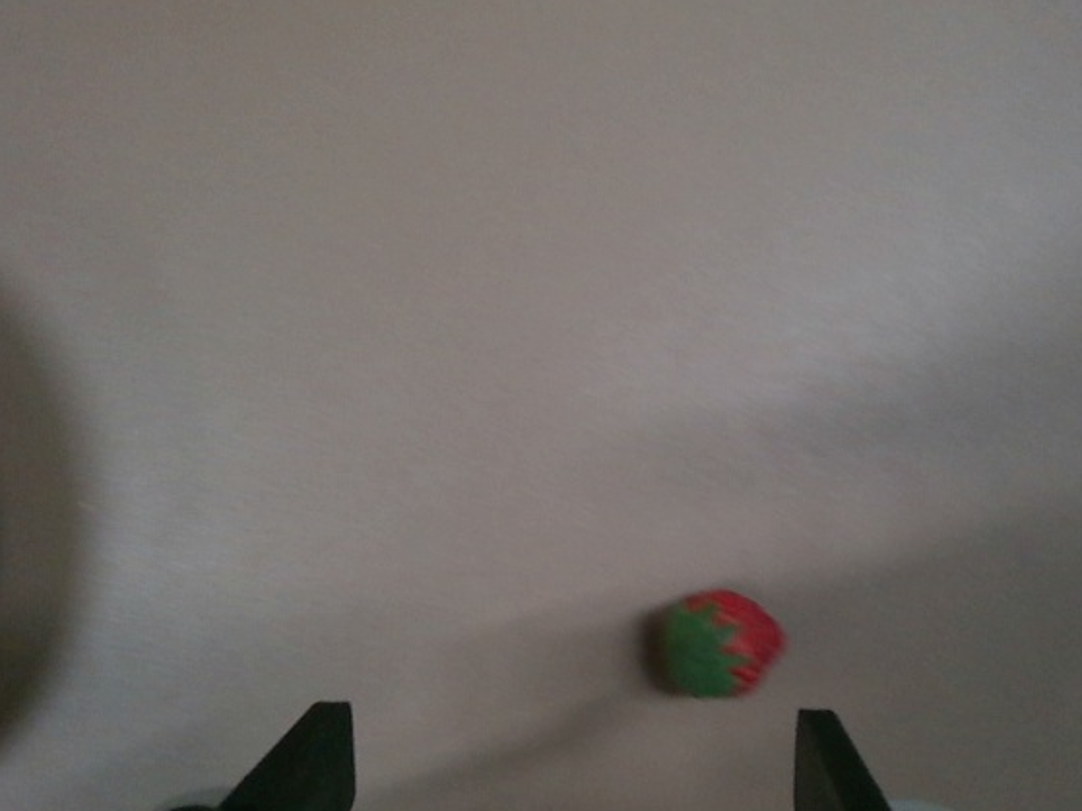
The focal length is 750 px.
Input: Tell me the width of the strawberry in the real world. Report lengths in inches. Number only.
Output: 1.5
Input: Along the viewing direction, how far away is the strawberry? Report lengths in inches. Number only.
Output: 8.5
